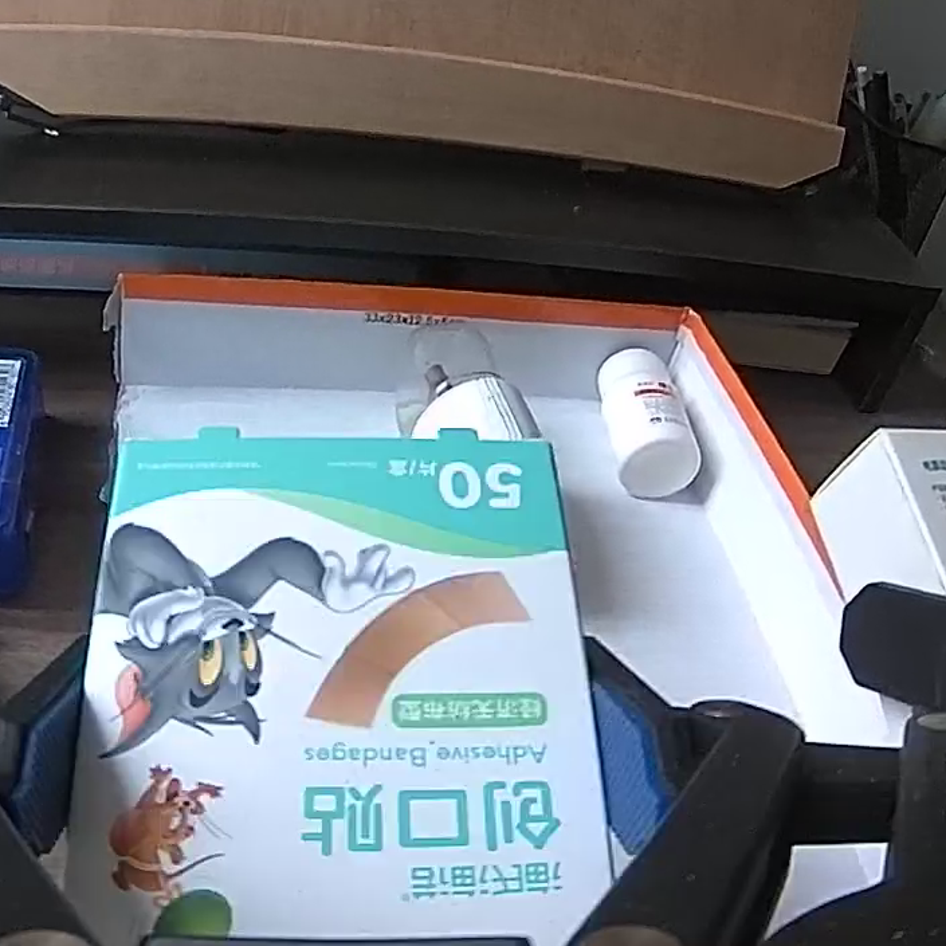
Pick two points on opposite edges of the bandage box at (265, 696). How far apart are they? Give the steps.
Actual size ≈ 6.5 cm
Endpoints: (86, 699), (587, 693)
Apparent size = √((587 - 86)² + (699 - 693)²) = 501 px
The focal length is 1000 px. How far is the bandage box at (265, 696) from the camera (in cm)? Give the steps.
Distance = focal length × actual size / apparent size = 1000 × 6.5 / 501 = 13.0 cm
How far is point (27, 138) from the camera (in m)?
0.363
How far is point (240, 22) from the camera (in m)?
0.368
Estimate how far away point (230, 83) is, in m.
0.366
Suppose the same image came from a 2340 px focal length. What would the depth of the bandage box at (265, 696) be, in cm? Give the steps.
Distance = focal length × actual size / apparent size = 2340 × 6.5 / 501 = 30.4 cm
